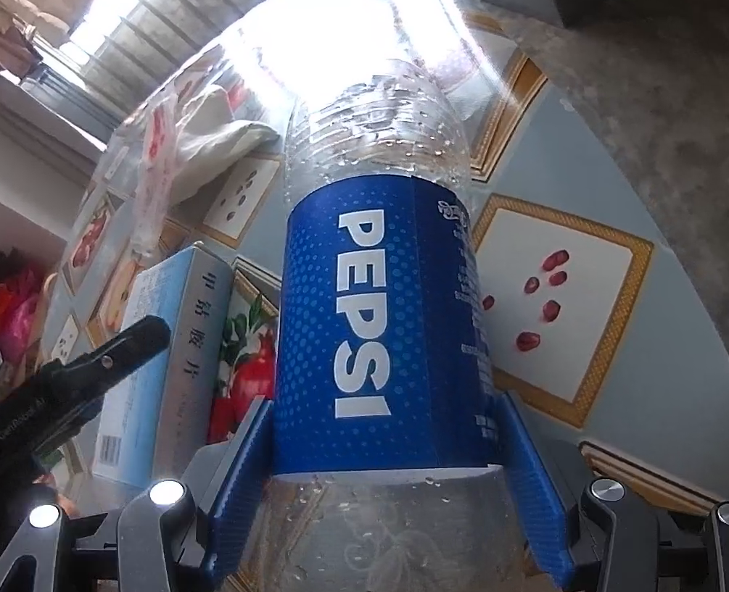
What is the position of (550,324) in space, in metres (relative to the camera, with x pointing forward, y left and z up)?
(0.143, -0.063, -0.010)

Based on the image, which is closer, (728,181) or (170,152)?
(170,152)

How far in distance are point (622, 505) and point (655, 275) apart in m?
0.092

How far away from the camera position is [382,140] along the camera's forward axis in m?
0.132

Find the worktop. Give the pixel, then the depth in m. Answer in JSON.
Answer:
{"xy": [617, 369], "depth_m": 0.124}

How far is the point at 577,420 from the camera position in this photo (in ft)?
0.409

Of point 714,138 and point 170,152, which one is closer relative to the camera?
point 170,152

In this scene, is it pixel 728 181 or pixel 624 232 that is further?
pixel 728 181

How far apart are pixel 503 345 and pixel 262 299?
121mm

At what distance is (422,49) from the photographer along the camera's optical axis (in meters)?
0.250

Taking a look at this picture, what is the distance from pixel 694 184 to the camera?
1.759 feet

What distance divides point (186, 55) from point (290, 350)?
2470 millimetres

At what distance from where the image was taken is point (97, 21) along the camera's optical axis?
1.673 metres

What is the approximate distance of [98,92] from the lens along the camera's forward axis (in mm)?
2002

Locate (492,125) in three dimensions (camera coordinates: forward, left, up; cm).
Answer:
(19.4, -5.9, 8.1)

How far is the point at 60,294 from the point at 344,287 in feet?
1.829

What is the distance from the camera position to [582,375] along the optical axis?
0.130 metres

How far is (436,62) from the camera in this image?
0.778 feet
